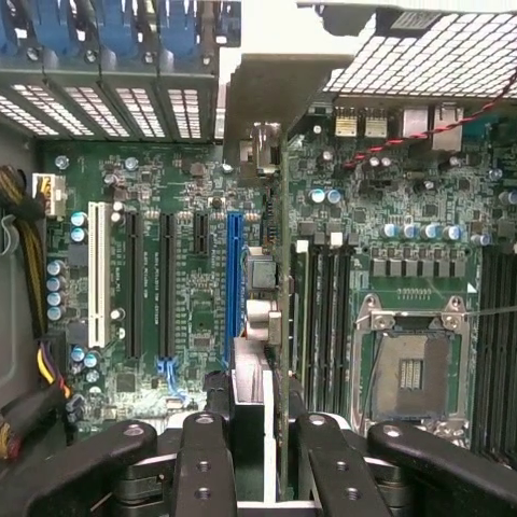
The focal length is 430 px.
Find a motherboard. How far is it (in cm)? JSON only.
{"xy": [157, 236], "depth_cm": 26.1}
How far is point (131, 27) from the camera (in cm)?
13.6
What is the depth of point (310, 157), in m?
0.26
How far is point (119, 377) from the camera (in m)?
0.27
